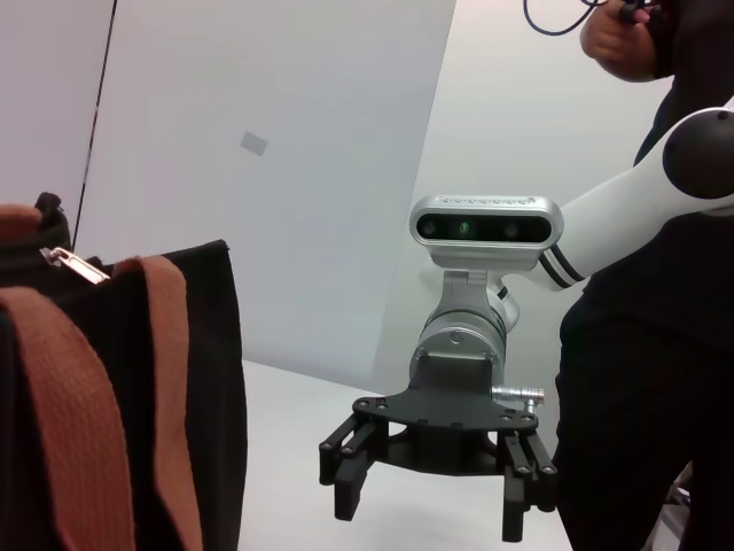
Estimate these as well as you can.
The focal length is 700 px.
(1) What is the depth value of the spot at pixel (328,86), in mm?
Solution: I'd say 863 millimeters.
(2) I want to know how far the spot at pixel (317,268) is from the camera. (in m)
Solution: 0.905 meters.
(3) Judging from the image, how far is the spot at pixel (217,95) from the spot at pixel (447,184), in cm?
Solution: roughly 87.4 centimeters
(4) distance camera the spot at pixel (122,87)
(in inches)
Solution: 34.6 inches.
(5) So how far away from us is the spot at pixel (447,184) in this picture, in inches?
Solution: 65.2 inches or so.
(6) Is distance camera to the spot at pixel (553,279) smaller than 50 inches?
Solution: Yep.
